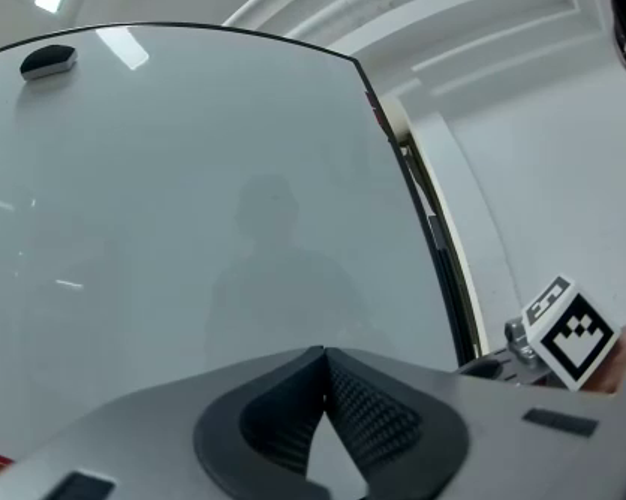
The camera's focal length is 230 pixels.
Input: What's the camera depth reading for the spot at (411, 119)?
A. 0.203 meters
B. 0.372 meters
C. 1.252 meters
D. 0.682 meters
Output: D
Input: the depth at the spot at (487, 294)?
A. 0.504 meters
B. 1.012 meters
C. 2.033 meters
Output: A
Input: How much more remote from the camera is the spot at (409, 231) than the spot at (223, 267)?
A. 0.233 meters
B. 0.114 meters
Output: B
